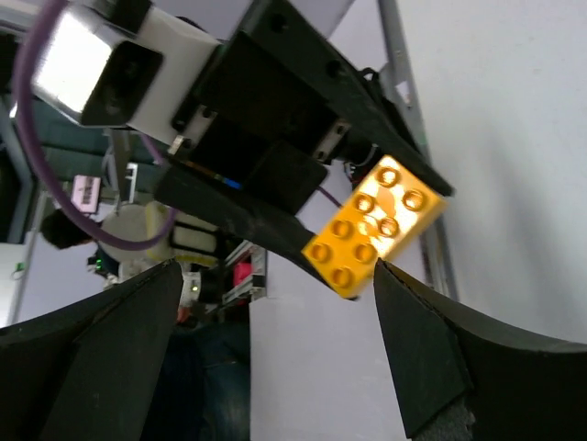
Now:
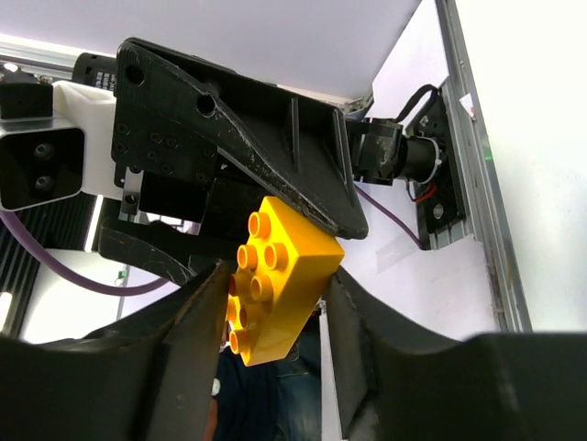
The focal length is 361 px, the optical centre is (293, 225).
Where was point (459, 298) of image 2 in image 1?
hidden
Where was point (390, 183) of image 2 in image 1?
[329, 163]
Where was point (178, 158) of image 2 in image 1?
moved
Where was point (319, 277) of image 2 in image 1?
moved
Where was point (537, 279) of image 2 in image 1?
[464, 255]
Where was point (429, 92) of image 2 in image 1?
[370, 75]
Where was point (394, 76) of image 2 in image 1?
hidden
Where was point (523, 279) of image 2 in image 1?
[452, 255]
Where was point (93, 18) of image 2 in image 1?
out of view
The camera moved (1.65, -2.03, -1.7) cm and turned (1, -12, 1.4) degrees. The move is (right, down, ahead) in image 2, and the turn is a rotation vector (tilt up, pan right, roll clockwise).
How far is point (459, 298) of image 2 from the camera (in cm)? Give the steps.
Match in image 1: hidden, so can't triangulate
Estimated depth ≈ 43.7 cm
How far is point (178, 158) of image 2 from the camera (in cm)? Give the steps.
Match in image 1: it moved, so can't triangulate
Estimated depth ≈ 18.3 cm
